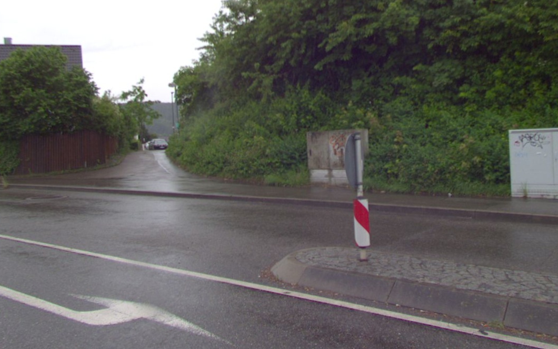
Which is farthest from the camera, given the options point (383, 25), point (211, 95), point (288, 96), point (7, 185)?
point (211, 95)

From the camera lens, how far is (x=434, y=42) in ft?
49.8

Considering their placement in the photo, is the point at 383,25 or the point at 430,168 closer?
the point at 430,168

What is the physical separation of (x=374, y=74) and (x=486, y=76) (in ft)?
13.2

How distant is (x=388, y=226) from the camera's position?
14217 millimetres

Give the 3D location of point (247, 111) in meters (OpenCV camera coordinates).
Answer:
(-1.25, -2.45, 20.68)

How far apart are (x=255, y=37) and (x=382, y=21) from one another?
16.2 ft

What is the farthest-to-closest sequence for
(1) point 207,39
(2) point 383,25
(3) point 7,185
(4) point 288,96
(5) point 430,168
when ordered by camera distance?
(1) point 207,39 → (3) point 7,185 → (4) point 288,96 → (2) point 383,25 → (5) point 430,168

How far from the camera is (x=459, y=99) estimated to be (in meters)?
15.5

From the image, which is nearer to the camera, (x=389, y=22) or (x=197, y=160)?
(x=389, y=22)

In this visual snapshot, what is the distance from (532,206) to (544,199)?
29 centimetres

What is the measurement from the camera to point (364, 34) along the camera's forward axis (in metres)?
15.7

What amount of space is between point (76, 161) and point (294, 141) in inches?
461

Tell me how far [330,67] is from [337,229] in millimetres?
5519

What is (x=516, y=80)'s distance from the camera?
49.1 feet

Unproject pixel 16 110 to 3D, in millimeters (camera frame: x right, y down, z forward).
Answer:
(-11242, -2664, 22389)

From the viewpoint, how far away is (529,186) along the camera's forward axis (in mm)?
11957

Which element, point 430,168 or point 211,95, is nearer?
point 430,168

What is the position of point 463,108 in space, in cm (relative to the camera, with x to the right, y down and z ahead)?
(543, -190, 1535)

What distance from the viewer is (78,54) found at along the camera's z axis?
40.8 meters

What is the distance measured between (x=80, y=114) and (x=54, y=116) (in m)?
1.03

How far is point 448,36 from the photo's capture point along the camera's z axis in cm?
1504

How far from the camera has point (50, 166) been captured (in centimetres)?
2294
